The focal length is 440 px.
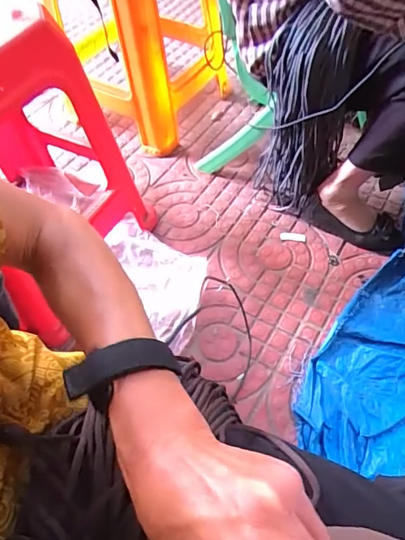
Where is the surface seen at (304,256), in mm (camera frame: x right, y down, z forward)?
(224, -30, 944)

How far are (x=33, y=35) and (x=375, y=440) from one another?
0.786 m

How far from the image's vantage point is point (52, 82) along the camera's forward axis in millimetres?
647

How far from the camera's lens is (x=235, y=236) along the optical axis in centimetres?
98.3

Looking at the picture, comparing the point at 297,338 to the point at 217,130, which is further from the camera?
the point at 217,130

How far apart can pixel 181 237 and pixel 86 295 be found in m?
0.705

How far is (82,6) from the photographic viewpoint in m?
0.949

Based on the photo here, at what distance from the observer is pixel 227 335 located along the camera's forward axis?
0.850 meters

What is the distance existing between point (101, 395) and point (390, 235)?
2.697 feet

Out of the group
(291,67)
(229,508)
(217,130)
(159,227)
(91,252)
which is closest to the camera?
(229,508)

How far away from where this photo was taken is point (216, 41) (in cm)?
109.1

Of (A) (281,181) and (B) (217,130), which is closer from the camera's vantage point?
(A) (281,181)

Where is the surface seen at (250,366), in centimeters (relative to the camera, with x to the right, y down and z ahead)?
(9.1, 18.1, 81.6)

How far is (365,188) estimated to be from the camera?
1049 millimetres

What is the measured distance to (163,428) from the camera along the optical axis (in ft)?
0.775

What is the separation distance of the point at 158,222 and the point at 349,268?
0.446 metres

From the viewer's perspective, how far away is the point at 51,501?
30.4 cm

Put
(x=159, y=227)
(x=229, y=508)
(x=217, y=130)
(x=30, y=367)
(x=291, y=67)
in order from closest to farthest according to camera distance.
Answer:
(x=229, y=508) → (x=30, y=367) → (x=291, y=67) → (x=159, y=227) → (x=217, y=130)

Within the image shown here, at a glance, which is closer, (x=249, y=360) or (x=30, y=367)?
(x=30, y=367)

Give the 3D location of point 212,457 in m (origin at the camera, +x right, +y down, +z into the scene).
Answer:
(0.005, 0.091, 0.211)

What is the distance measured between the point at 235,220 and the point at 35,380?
701mm

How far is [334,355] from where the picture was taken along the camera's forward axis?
2.618 ft

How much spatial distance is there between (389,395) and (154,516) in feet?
2.163
